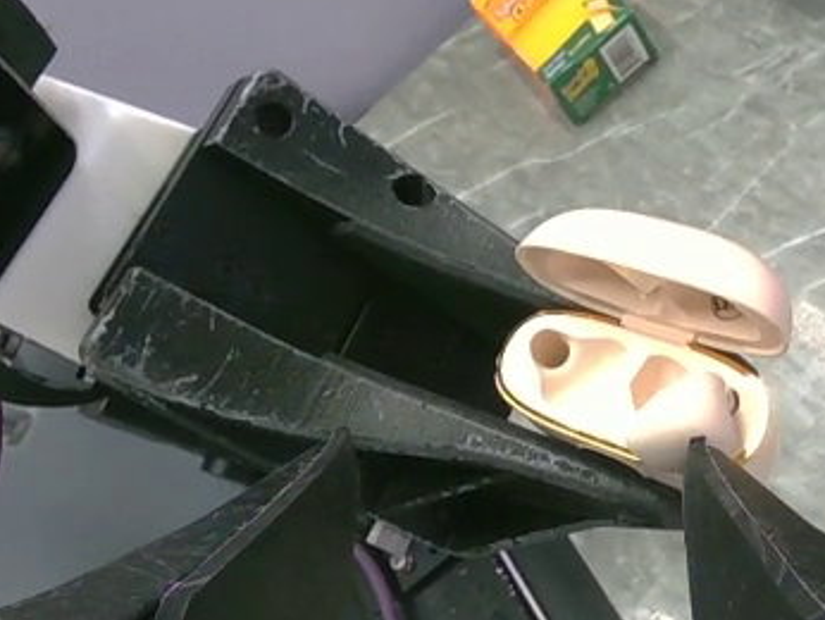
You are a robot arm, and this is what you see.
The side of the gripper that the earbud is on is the right.
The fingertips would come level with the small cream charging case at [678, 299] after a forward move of 3 cm.
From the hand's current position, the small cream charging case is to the right.
